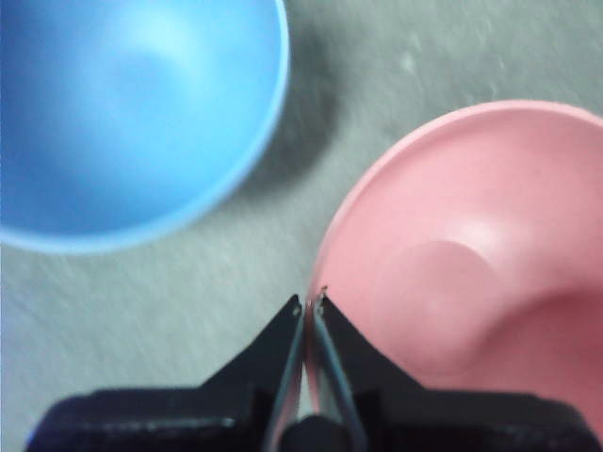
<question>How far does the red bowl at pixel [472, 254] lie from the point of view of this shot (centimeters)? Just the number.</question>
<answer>17</answer>
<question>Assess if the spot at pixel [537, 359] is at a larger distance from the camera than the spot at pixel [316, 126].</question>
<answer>no</answer>
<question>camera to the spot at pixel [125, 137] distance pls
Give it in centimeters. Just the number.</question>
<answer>22</answer>
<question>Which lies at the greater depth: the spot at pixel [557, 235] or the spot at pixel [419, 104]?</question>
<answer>spot at pixel [419, 104]</answer>
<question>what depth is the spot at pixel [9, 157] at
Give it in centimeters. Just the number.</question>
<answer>18</answer>
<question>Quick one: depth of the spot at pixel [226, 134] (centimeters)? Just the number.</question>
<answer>20</answer>
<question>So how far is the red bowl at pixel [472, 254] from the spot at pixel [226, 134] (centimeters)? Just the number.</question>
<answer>12</answer>
